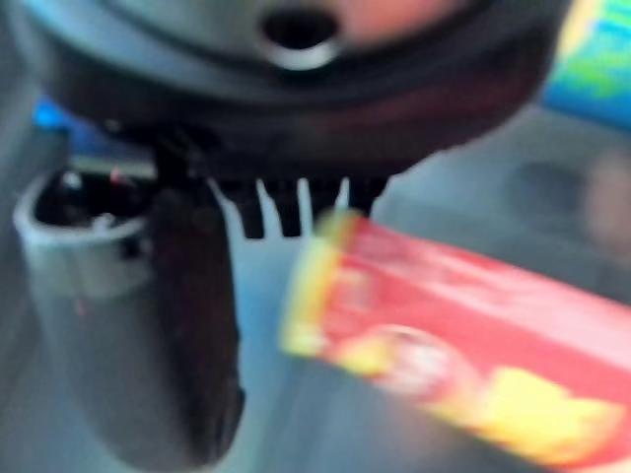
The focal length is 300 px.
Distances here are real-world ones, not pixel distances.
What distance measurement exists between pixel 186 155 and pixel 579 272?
11.06 inches

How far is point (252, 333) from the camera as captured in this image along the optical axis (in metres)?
0.265

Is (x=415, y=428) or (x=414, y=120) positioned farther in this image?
(x=415, y=428)

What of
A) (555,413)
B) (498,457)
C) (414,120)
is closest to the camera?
(414,120)

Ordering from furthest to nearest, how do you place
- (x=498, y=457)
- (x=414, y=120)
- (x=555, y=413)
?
(x=498, y=457), (x=555, y=413), (x=414, y=120)

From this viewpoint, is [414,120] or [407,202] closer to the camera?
[414,120]

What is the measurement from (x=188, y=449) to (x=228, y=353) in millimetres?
26

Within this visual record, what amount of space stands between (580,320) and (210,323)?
0.343ft

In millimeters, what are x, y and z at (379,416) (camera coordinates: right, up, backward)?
(50, -131, -231)

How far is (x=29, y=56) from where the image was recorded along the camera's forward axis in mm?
44

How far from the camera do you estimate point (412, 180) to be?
27.8 centimetres

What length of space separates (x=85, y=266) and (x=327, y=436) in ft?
0.789

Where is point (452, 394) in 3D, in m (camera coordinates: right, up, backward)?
(0.042, -0.045, -0.091)

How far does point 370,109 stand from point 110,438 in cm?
9.1

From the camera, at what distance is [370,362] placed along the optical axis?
97 mm

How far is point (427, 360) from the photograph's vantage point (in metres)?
0.093

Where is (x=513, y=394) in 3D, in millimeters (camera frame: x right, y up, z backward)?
(58, -43, -87)

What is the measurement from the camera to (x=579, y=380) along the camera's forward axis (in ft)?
0.272

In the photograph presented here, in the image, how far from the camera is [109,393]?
2.53 inches

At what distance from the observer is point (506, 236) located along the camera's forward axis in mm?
244

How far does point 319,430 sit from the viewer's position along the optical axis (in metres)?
0.239

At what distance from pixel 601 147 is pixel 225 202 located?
1.109ft

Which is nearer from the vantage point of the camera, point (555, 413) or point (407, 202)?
point (555, 413)
